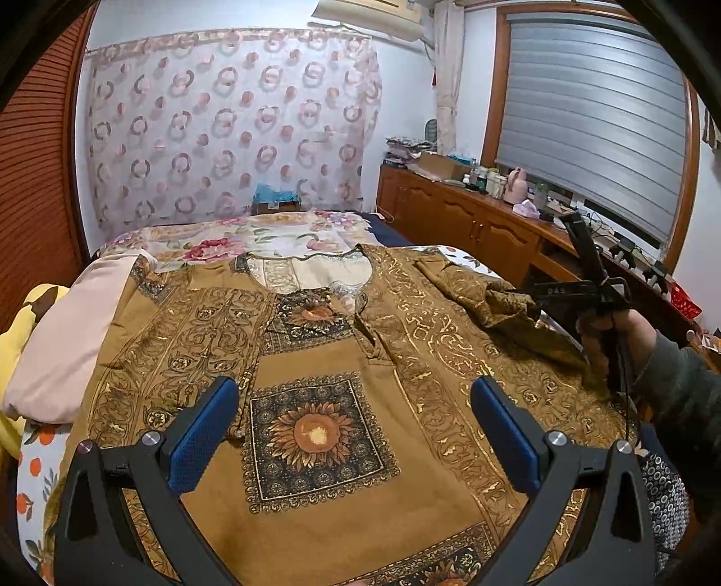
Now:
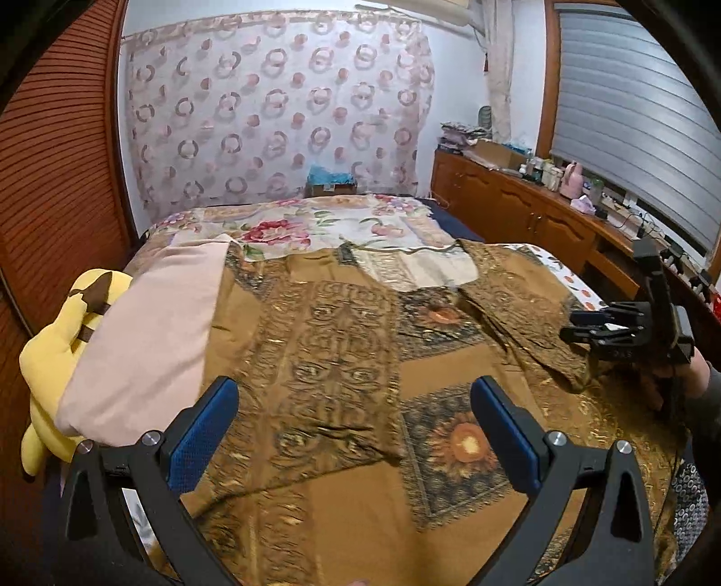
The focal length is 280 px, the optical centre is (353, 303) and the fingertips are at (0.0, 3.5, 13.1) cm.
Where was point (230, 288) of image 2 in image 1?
[131, 294]
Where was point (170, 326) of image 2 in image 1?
[83, 325]
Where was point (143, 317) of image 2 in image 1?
[67, 319]
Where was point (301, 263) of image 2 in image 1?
[201, 273]
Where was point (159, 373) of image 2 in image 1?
[70, 362]
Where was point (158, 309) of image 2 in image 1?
[78, 313]
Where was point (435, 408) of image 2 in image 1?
[284, 397]
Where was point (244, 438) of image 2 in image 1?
[121, 413]
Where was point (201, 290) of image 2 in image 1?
[110, 296]
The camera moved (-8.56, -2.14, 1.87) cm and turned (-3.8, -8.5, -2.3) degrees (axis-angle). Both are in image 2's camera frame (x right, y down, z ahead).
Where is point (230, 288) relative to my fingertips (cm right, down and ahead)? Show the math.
Same point in image 1: (131, 294)
Lens distortion: too large to triangulate
Depth ≈ 23.9 cm
Right of the camera ≈ -11.3 cm
Down from the camera ≈ -1.3 cm
From the fingertips = (right, down, depth) - fingertips = (-11.3, -1.3, 23.9) - (0.0, 3.5, 13.1) = (-11.3, -4.8, 10.8) cm
Between the fingers? no
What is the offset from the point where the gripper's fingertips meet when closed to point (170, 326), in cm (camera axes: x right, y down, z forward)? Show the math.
Same point in image 1: (83, 325)
Lens distortion: significant, but it mostly cancels in the depth
Corrected for the turn = (83, 325) rotated by (3.8, 8.5, 2.3) degrees = (154, 296)
Parallax in y = 296 - 326 = -30 px
Pixels from centre = 296 - 303 = -7 px
Depth = (focal length · move down - pixels from centre · move ahead) / parallax = (280 · (-2.14) - (-7) · 1.87) / (-30) = (-599.2 - (-13.09)) / (-30) = -586.11 / (-30) = 19.5 cm
Right of the camera ≈ -15.2 cm
Down from the camera ≈ 1.9 cm
From the fingertips = (right, down, depth) - fingertips = (-15.2, 1.9, 19.5) - (0.0, 3.5, 13.1) = (-15.2, -1.6, 6.4) cm
Between the fingers? no
